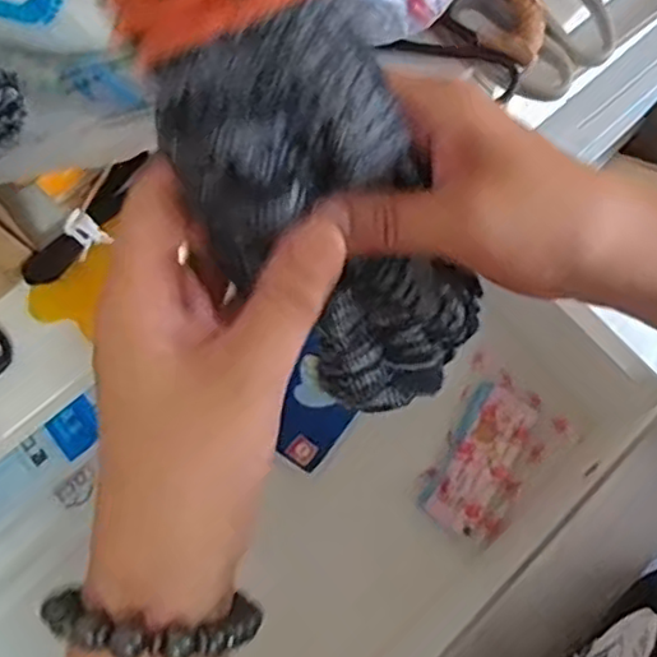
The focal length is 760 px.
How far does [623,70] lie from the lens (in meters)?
0.928

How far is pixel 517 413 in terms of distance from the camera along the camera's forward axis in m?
0.533

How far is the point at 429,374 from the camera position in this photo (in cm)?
28.7

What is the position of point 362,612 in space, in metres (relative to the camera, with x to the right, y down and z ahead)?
(0.026, 0.198, 0.577)

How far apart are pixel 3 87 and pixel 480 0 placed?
27.7cm

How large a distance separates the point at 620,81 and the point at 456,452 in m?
0.651

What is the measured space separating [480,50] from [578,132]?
62.5cm

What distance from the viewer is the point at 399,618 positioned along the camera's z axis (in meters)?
0.585

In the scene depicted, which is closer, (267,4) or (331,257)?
(267,4)

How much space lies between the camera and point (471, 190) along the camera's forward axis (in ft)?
0.783

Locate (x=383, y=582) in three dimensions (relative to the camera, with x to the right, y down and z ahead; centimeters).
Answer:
(4.2, 18.2, 59.0)

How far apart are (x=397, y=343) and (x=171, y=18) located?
14.2 cm

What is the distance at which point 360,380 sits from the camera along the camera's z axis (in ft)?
0.923

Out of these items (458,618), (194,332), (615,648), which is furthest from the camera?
(458,618)

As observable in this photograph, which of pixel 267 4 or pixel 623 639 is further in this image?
pixel 623 639

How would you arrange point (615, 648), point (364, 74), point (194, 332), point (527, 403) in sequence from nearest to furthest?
point (364, 74) < point (194, 332) < point (615, 648) < point (527, 403)

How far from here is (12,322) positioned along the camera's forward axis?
1.298 ft

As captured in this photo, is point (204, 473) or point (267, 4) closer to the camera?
point (267, 4)

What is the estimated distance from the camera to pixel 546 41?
424mm

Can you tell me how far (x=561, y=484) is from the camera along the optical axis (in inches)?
21.70

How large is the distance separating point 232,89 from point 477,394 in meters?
0.383

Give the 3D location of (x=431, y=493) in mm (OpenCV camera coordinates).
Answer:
(69, 106, 518)
